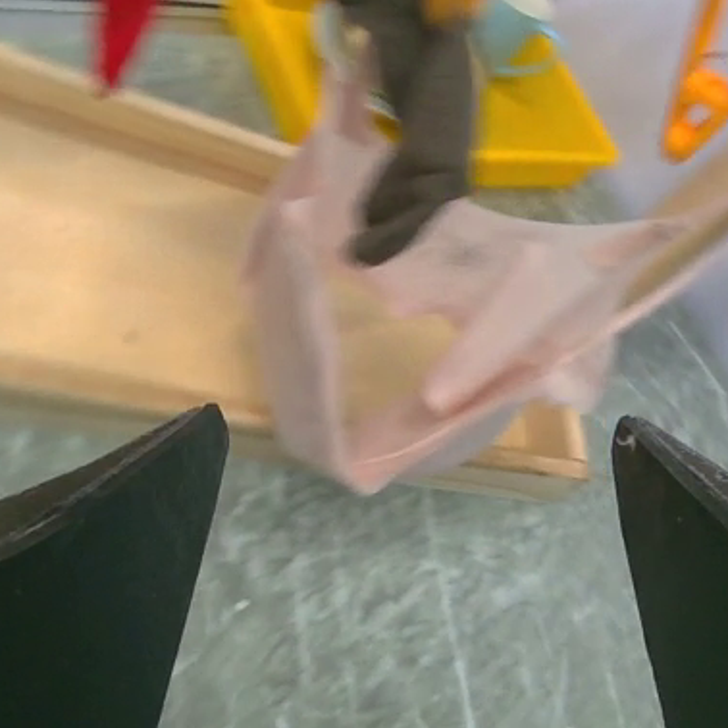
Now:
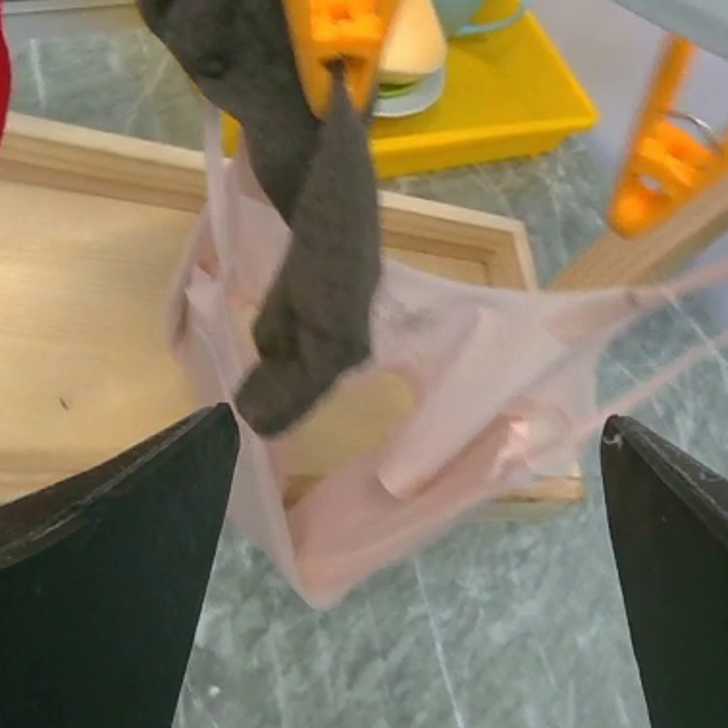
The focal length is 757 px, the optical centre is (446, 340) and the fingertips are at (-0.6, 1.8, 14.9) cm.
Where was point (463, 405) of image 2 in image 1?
[505, 328]
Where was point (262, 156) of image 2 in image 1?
[385, 64]
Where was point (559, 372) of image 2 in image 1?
[587, 309]
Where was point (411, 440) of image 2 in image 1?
[454, 360]
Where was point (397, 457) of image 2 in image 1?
[441, 375]
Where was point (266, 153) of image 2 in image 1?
[388, 61]
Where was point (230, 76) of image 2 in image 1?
[367, 1]
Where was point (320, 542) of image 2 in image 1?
[368, 449]
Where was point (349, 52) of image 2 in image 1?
out of view
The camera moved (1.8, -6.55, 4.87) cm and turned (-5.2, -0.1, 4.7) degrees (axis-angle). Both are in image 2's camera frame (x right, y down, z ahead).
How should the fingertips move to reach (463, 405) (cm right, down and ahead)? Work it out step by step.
Same point in image 1: (505, 328)
Lens distortion: small
Corrected for the turn = (505, 328) rotated by (5.2, 0.1, -4.7) degrees = (503, 254)
Disparity in y = 254 − 405 = -151 px
Pixels from centre = 254 − 340 = -86 px
Depth = (focal length × move down − pixels from centre × move ahead) ÷ disparity = (757 × (-6.55) − (-86) × 4.87) ÷ (-151) = (-4958.35 − (-418.82)) ÷ (-151) = -4539.53 ÷ (-151) = 30.1 cm
Right of the camera = (x − centre x) × depth ÷ focal length = (463 − 446) × 30.1 ÷ 757 = 0.7 cm
Down from the camera = (y − centre y) × depth ÷ focal length = (405 − 340) × 30.1 ÷ 757 = 2.6 cm
Offset = (right, down, depth) − fingertips = (0.7, 2.6, 30.1) − (-0.6, 1.8, 14.9) = (1.3, 0.8, 15.2) cm
Would the fingertips close on that exact spot? no
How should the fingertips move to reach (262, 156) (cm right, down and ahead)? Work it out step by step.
Same point in image 1: (385, 64)
Lens distortion: small
Corrected for the turn = (385, 64) rotated by (5.2, 0.1, -4.7) degrees = (358, -10)
Disparity in y = -10 − 156 = -166 px
Pixels from centre = -10 − 340 = -350 px
Depth = (focal length × move down − pixels from centre × move ahead) ÷ disparity = (757 × (-6.55) − (-350) × 4.87) ÷ (-166) = (-4958.35 − (-1704.5)) ÷ (-166) = -3253.85 ÷ (-166) = 19.6 cm
Right of the camera = (x − centre x) × depth ÷ focal length = (262 − 446) × 19.6 ÷ 757 = -4.8 cm
Down from the camera = (y − centre y) × depth ÷ focal length = (156 − 340) × 19.6 ÷ 757 = -4.8 cm
Offset = (right, down, depth) − fingertips = (-4.8, -4.8, 19.6) − (-0.6, 1.8, 14.9) = (-4.2, -6.6, 4.7) cm
Would the fingertips close on that exact spot? no
